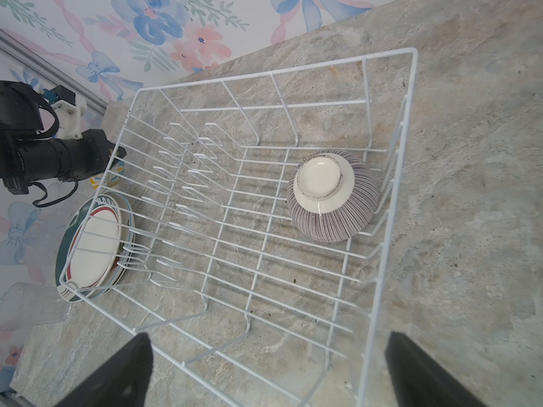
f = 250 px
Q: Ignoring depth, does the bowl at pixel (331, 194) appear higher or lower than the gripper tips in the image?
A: Higher
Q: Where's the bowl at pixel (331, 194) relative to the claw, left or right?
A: Right
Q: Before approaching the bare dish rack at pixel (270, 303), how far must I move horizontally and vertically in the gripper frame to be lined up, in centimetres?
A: 0.4 centimetres right, then 17.9 centimetres down
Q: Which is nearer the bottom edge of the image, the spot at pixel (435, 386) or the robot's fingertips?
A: The spot at pixel (435, 386)
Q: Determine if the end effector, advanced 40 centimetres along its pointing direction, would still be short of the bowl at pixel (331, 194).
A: No
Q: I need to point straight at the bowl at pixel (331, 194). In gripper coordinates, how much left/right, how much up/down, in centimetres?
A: 6.9 centimetres right, then 2.2 centimetres down
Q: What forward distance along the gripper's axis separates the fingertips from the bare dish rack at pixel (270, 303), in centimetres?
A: 18.5 centimetres
